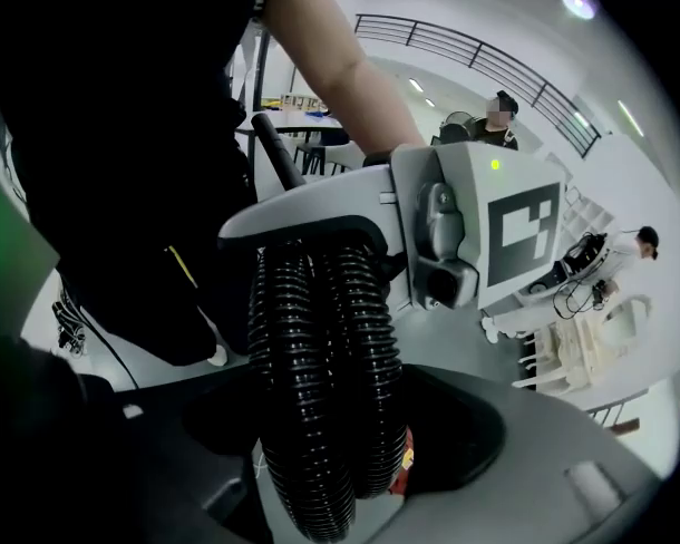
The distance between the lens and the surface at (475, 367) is 106 centimeters.
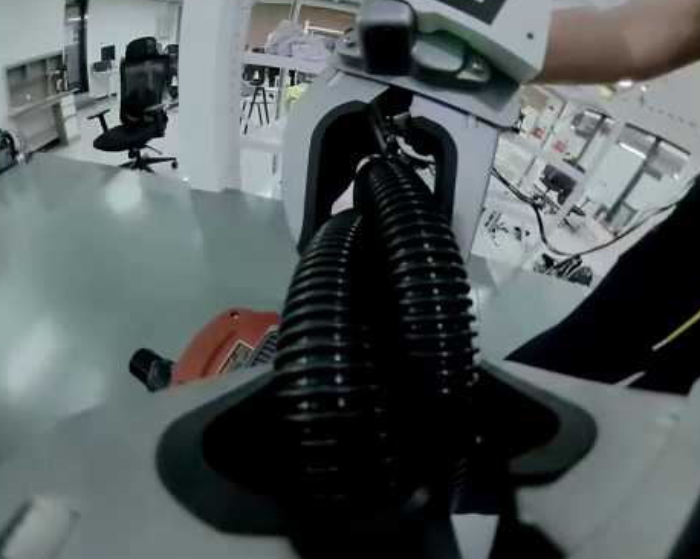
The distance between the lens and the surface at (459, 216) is 10 centimeters.
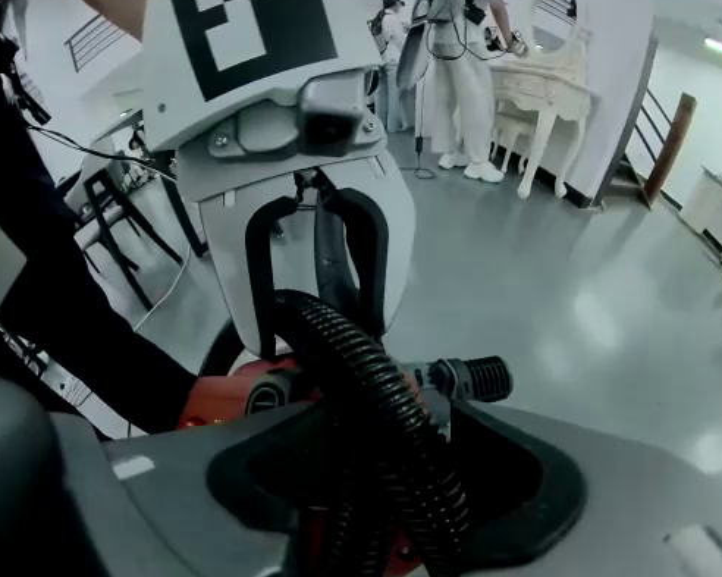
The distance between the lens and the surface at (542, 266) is 79 centimeters.
